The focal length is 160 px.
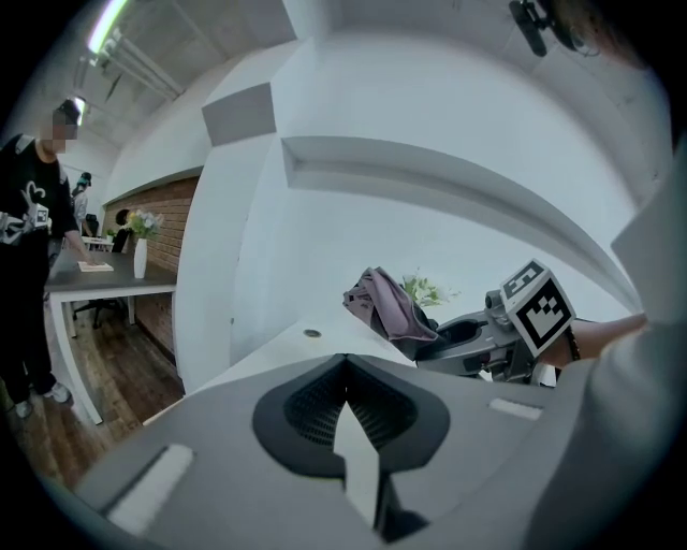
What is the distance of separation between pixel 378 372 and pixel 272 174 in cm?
70.6

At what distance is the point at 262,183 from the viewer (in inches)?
20.05

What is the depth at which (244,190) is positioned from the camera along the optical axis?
0.50m

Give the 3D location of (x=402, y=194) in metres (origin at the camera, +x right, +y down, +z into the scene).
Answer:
(0.236, -0.321, 0.599)

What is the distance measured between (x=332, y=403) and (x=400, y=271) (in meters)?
0.57

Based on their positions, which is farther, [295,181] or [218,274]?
[295,181]

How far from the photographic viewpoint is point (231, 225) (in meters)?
0.50

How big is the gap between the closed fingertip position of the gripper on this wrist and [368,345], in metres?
0.52

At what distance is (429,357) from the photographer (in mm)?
170

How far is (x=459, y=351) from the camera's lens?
14.7cm

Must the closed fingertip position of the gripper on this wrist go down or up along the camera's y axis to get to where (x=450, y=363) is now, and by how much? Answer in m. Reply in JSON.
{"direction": "down", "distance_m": 0.049}

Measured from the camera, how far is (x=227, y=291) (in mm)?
502

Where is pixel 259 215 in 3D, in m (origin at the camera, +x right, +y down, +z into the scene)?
(-0.313, -0.217, 0.541)

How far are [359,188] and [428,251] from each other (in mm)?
381

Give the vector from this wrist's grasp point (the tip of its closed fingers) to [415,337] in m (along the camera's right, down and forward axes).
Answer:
(0.075, 0.021, 0.061)

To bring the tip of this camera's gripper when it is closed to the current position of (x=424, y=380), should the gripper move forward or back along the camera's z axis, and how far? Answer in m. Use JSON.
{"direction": "back", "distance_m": 0.043}

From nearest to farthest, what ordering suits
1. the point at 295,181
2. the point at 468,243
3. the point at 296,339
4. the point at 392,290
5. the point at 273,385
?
the point at 273,385 → the point at 392,290 → the point at 296,339 → the point at 468,243 → the point at 295,181

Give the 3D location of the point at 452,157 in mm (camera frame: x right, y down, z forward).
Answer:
(382, -411, 433)

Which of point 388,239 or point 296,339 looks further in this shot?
point 388,239

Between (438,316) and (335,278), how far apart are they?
0.44 metres

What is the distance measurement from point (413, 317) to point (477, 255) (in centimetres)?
61.7

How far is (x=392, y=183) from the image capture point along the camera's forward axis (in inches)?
23.77

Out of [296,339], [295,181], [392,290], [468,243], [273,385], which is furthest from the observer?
[295,181]

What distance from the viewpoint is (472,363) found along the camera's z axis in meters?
0.14

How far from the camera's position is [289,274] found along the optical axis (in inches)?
26.32

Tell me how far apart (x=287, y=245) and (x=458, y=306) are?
75.9cm

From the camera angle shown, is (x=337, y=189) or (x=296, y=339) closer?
(x=296, y=339)
